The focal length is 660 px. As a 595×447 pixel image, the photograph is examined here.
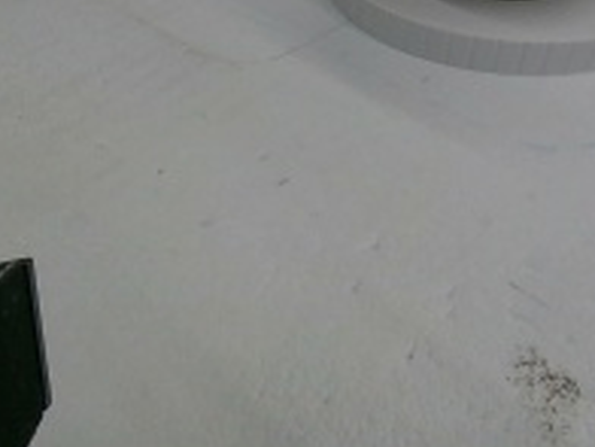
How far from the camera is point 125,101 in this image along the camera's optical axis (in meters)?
0.262

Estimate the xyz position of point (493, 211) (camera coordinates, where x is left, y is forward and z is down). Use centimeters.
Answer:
(-6.5, 22.4, -0.4)

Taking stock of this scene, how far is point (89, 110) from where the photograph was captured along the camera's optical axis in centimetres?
25.7

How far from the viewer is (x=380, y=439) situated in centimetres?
16.2

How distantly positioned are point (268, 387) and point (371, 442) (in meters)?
0.030

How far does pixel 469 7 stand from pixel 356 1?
0.050 meters

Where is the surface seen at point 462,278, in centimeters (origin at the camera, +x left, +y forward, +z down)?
(-5.0, 20.1, 1.7)

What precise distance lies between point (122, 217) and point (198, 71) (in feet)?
0.293

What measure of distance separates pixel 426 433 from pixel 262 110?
0.468ft

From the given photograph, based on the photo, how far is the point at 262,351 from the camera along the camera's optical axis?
0.179m

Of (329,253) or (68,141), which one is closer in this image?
(329,253)

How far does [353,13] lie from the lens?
12.24 inches

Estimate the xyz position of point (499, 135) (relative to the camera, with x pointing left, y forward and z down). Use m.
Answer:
(-0.076, 0.255, -0.033)

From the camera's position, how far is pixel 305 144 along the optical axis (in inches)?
9.66

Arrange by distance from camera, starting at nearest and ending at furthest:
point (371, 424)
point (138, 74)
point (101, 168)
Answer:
point (371, 424), point (101, 168), point (138, 74)

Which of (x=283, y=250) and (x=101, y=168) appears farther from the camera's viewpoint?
(x=101, y=168)

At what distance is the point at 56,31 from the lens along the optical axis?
0.989 ft

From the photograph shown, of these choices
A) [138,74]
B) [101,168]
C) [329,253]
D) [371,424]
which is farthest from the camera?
[138,74]

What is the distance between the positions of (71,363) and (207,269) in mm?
49

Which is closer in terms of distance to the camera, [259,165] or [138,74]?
[259,165]

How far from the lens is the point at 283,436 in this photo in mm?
162

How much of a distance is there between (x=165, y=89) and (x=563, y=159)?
0.507ft

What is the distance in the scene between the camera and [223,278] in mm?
198
